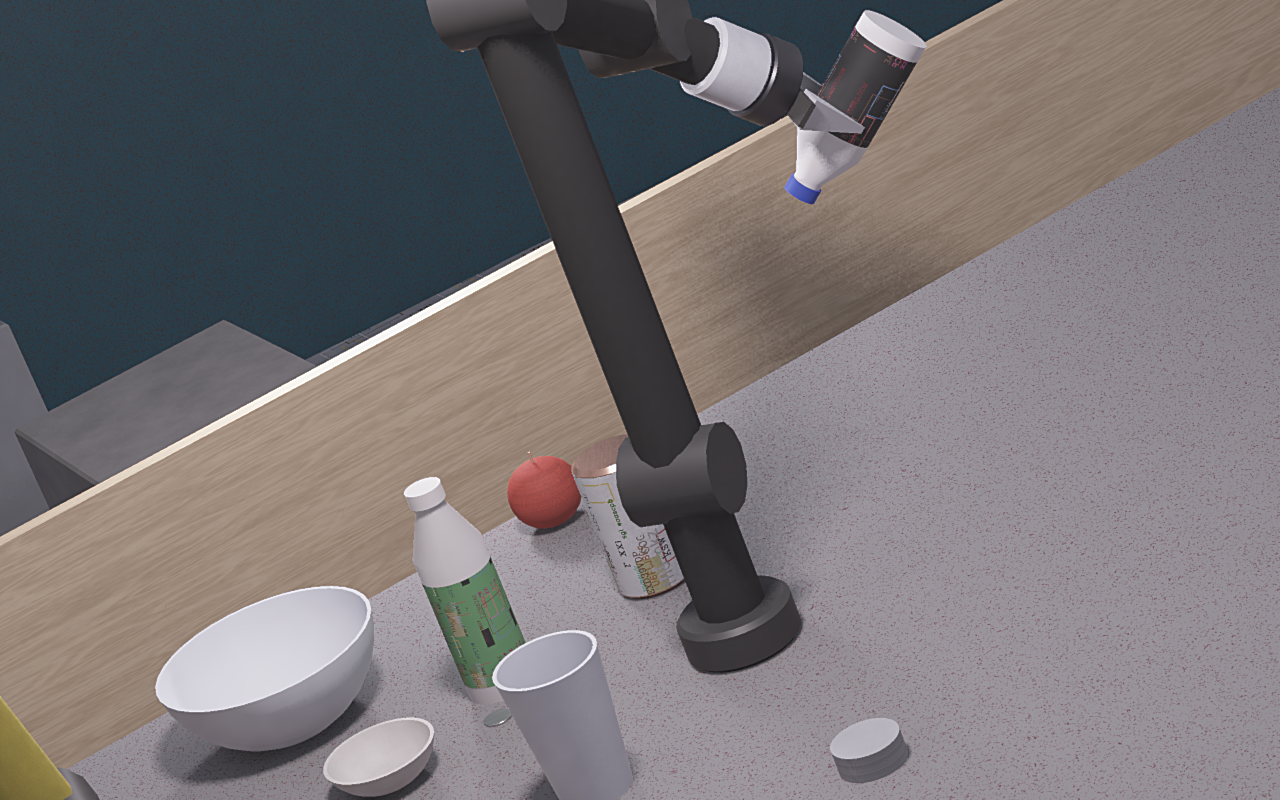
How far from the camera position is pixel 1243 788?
7.900ft

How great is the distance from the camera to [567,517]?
10.336 ft

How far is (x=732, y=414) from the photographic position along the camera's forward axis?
10.668 feet

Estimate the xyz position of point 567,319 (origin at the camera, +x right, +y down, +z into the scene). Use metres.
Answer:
(-0.069, -0.077, 3.495)

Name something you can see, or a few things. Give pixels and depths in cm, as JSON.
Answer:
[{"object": "bottle", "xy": [462, 589], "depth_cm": 285.9}]

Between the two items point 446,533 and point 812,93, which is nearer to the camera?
point 446,533

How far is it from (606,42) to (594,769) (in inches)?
23.59

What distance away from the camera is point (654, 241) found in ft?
11.554

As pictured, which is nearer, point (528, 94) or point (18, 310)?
point (528, 94)

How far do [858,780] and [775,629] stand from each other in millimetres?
238

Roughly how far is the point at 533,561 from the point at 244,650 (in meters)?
0.259

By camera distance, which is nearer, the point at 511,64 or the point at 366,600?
the point at 511,64

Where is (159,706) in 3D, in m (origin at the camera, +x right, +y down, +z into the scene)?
(-0.445, 0.284, 3.378)

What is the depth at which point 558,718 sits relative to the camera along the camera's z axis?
2647mm

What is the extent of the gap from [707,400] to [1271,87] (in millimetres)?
721

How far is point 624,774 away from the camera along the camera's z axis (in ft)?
8.831

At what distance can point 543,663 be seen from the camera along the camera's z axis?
2710 mm

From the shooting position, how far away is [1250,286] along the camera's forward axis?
3116 mm
